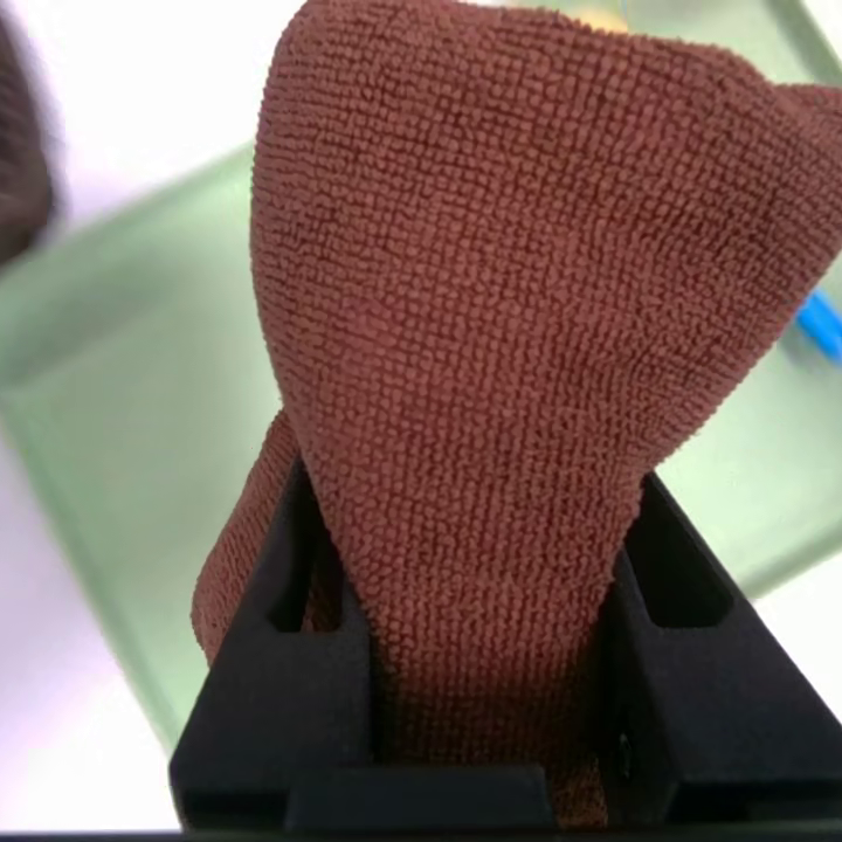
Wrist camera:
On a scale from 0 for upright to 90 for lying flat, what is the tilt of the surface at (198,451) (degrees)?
89
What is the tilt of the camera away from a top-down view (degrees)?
7
